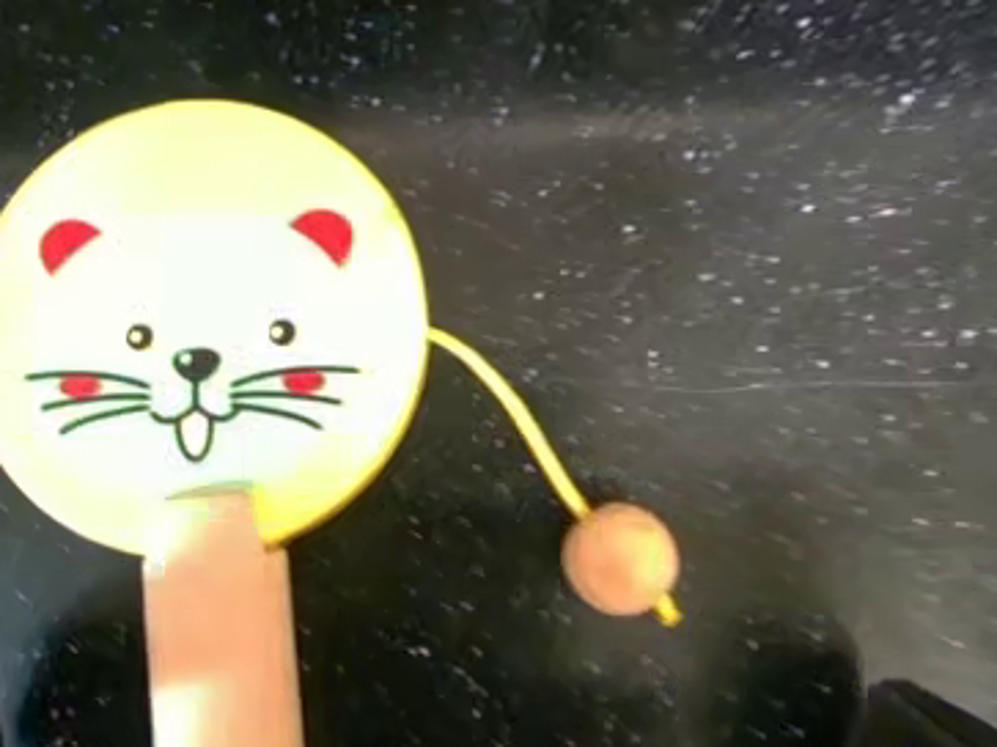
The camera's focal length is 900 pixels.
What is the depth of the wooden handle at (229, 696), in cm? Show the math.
Actual size ≈ 1.4 cm
Opposite edges: (152, 701), (297, 693)
Size in the image = √((297 - 152)² + (701 - 693)²) = 145 px
Distance = focal length · actual size / size in the image = 900 · 1.4 / 145 = 8.7 cm
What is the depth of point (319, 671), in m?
0.105
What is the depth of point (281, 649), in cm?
9.0
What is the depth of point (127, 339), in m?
0.092
